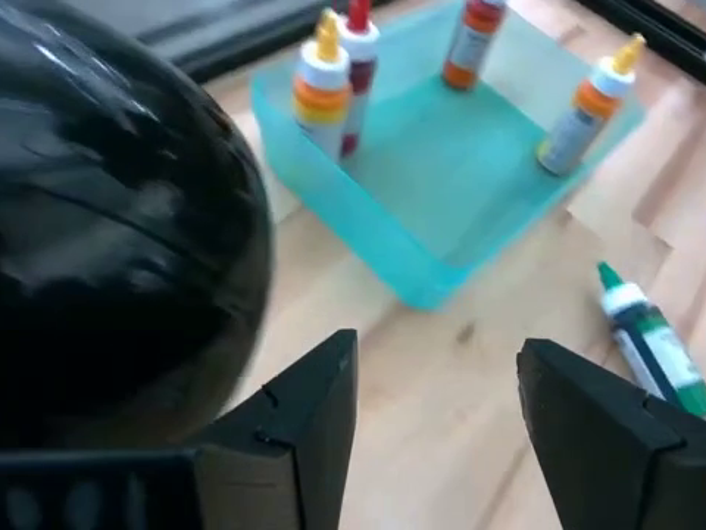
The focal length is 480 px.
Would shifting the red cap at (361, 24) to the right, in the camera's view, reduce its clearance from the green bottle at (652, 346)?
yes

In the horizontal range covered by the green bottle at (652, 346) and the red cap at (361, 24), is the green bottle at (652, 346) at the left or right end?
right

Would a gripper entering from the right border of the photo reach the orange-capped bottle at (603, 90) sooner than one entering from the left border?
yes

